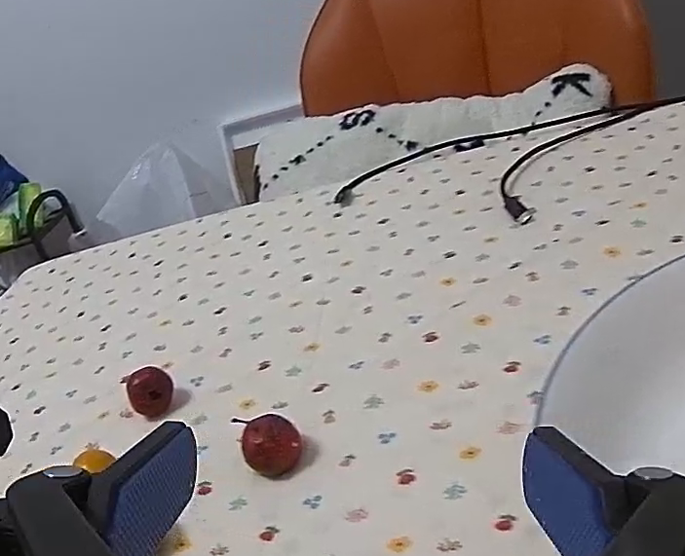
<question>The plate @ [656, 360] and the surface at [110, 301]: how much farther off is the second one? Tell me briefly.</question>
<answer>Compared with the plate @ [656, 360], the surface at [110, 301] is farther from the lens by 25.9 cm.</answer>
<question>If you stretched a string from the surface at [683, 3] straight to the plate @ [656, 360], how long would it be? Tell me briefly.</question>
<answer>Taking depth into account, the surface at [683, 3] and the plate @ [656, 360] are 163.1 cm apart.</answer>
<question>Tell me how far into the scene the surface at [479, 459] sits, measured from the camera. Tell me briefly.</question>
<answer>Seen from the camera, the surface at [479, 459] lies at a depth of 26.6 cm.</answer>
